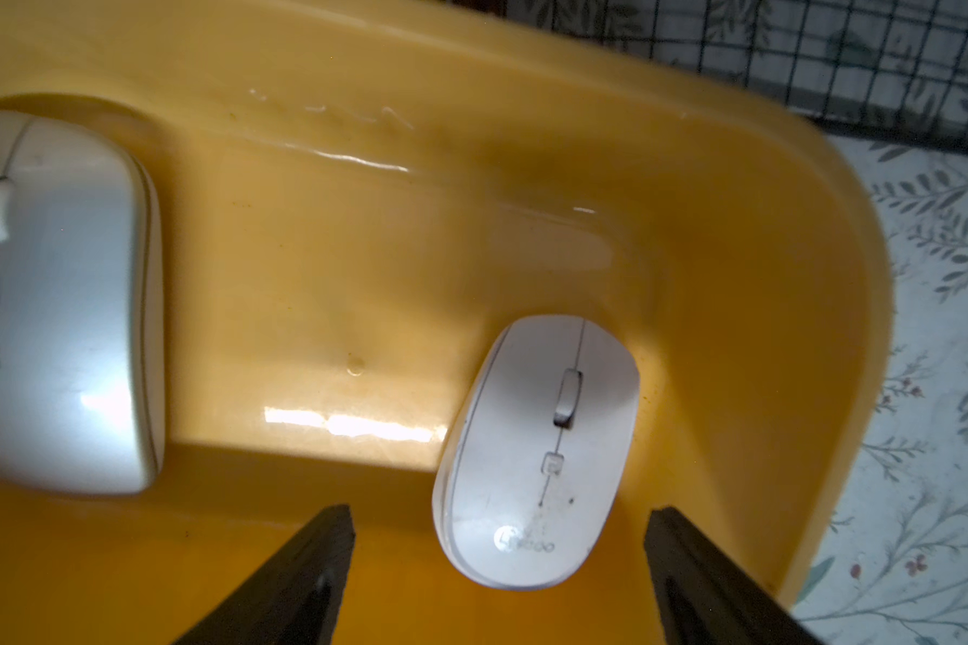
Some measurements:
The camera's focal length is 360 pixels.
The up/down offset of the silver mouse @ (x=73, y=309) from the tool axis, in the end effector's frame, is 47 mm up.
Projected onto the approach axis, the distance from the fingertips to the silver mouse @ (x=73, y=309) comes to 22 mm.
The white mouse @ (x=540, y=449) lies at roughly 123 mm from the camera.
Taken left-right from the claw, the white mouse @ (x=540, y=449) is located 11 mm to the right.
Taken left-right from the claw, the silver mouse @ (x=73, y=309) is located 113 mm to the left.
